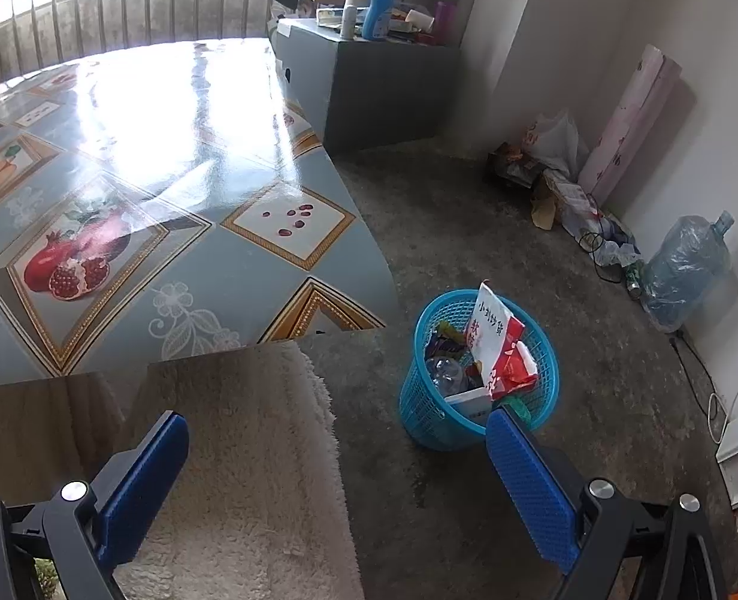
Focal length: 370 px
Question: What is the distance between the surface at x=339, y=480 and the surface at x=121, y=520, measured point to point in cm? Leave out the unit.
Answer: 20.1

Question: Can you tell how far the surface at x=167, y=547 is from the camera in cm? Leave out the unit.
Answer: 14.5

Question: whats closer to the camera the surface at x=339, y=480 or the surface at x=438, y=532
Answer: surface at x=339, y=480

Question: depth from camera for the surface at x=438, y=365
[cm] Leave out the unit.
Answer: 52.9

Question: Estimate the distance from the camera to the surface at x=368, y=461. [cm] Leave out the unit.
Answer: 60.7

Question: Does the surface at x=121, y=520 sit beyond the 3cm mark from the camera?
Answer: yes

Question: What's the depth to the surface at x=557, y=261 in cm? Leave out the unit.
Answer: 107.9

Question: how far is the surface at x=438, y=532 from the surface at x=557, y=261 in real life
[cm] Leave out the unit.
Answer: 89.1

